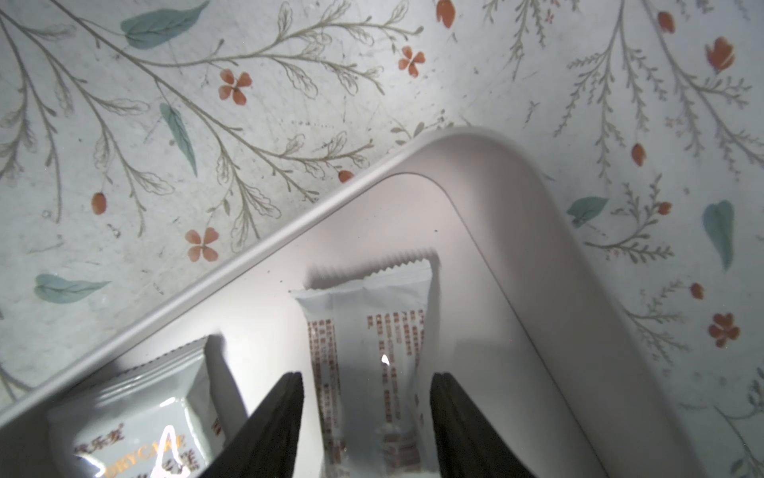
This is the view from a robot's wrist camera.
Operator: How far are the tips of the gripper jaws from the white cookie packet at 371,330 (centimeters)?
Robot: ~1.8 centimeters.
